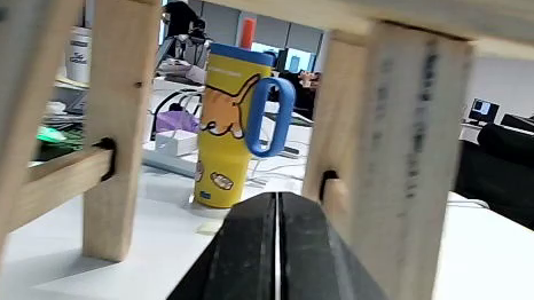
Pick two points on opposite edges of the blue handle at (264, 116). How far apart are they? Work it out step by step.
Real size ≈ 5.3 cm
Edge pixels: (249, 113), (290, 121)
Size in the image = √((290 − 249)² + (121 − 113)²) = 42 px
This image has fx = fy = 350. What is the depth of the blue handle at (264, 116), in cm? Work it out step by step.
Distance from the camera = focal length × real size / size in the image = 350 × 5.3 / 42 = 44.2 cm
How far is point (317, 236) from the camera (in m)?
0.071
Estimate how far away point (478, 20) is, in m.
0.101
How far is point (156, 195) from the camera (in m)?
0.463
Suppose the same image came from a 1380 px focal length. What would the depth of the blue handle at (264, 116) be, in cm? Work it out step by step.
Distance from the camera = focal length × real size / size in the image = 1380 × 5.3 / 42 = 174.1 cm
